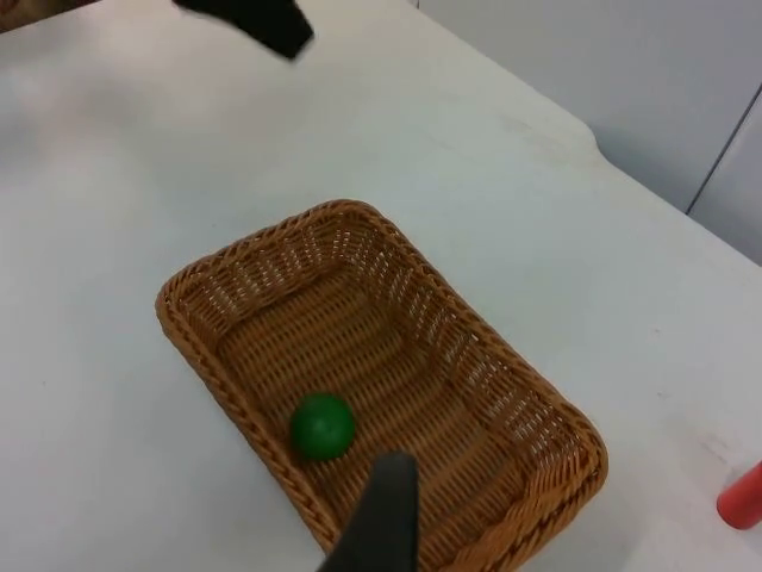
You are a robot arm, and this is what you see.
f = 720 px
Would a small pan to the right move the basket located at <512, 393> closer to the edge of the picture? -> No
Which side of the ball, right or left from the camera's view, can a gripper come in from sideways with no risk of bumping the red cylinder located at <741, 496>? -> Left
If the arm must stay on the far side of the ball from the red cylinder located at <741, 496>, which side of the ball should it be on, right or left? -> Left
